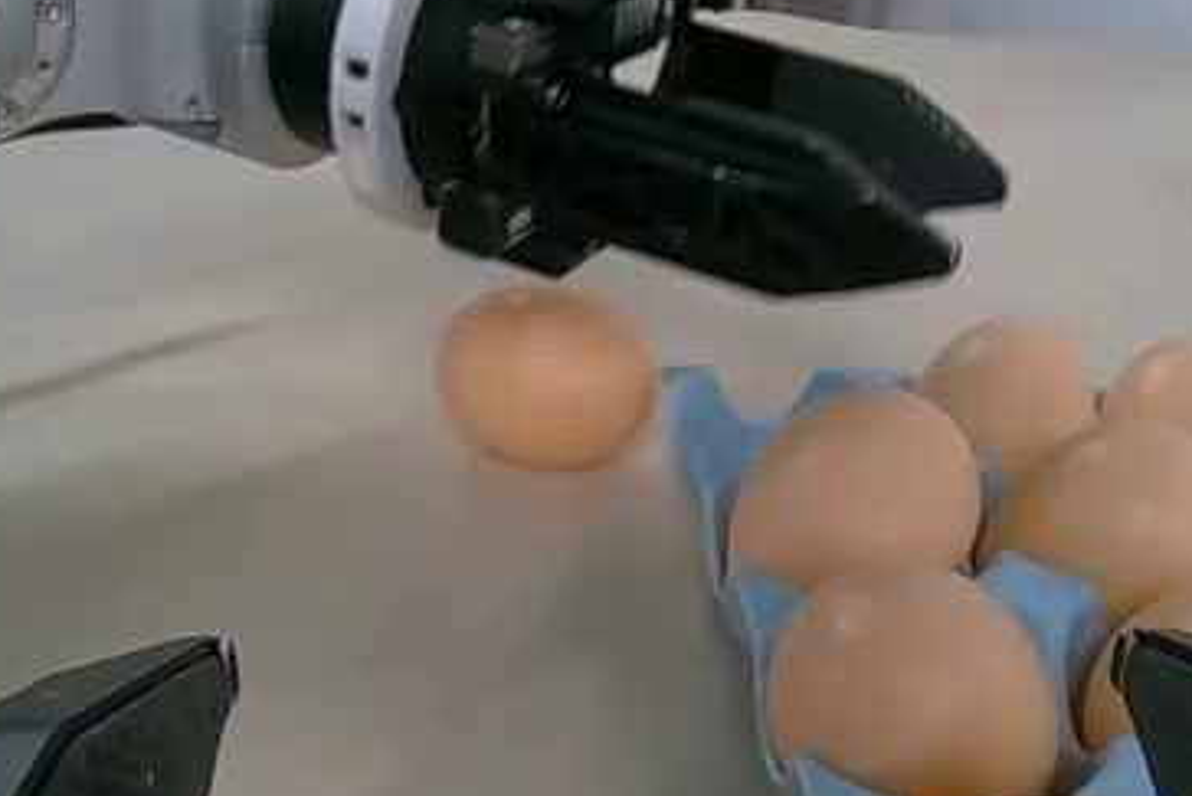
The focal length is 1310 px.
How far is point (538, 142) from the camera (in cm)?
24.5
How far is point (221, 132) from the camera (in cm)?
27.9
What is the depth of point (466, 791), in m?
0.22
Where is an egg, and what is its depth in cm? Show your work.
Position in the image: (545, 378)
Endpoints: (437, 379), (653, 379)
Apparent size = 653 − 437 = 216 px
Physical size ≈ 5.0 cm
Depth = focal length × physical size ÷ apparent size = 1310 × 5.0 ÷ 216 = 30.3 cm
